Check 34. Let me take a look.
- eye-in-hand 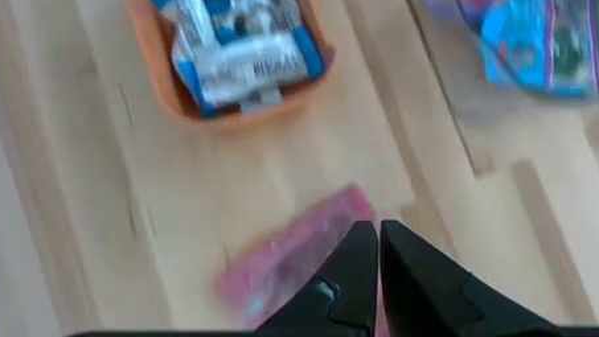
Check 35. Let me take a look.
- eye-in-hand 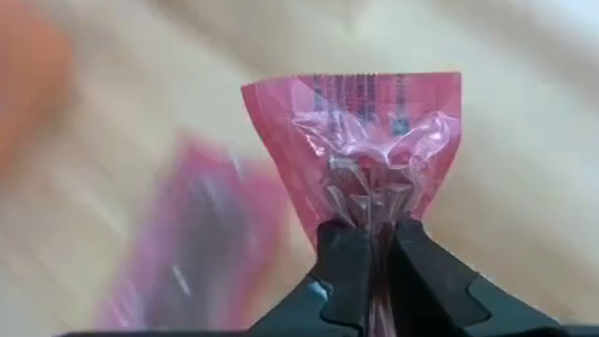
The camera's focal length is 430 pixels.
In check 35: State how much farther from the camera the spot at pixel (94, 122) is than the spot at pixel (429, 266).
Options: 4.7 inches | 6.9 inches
4.7 inches
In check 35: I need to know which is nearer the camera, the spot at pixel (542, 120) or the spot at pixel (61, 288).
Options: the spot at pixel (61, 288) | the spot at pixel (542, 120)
the spot at pixel (542, 120)
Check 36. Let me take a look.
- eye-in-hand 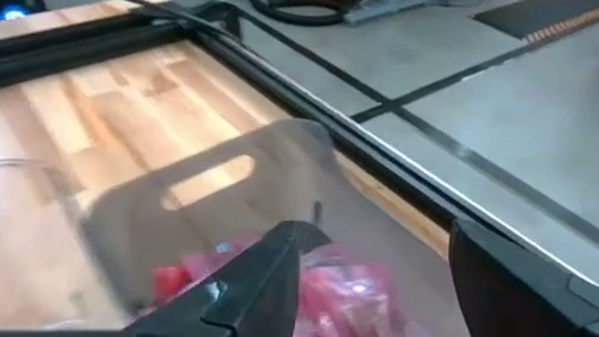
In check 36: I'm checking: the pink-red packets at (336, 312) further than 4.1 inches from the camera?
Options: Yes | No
Yes
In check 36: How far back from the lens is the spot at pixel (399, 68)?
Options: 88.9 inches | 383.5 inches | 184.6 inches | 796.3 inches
88.9 inches
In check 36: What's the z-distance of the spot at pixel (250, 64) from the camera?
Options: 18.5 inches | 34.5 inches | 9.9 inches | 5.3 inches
18.5 inches
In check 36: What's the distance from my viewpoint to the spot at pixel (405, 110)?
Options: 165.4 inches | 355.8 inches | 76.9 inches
76.9 inches
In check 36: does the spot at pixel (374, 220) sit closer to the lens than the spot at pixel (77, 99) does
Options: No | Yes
Yes
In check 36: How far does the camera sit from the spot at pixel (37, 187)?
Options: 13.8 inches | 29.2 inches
13.8 inches
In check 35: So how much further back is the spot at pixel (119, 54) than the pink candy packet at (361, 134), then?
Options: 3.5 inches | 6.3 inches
3.5 inches
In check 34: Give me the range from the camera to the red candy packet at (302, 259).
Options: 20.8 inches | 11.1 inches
11.1 inches
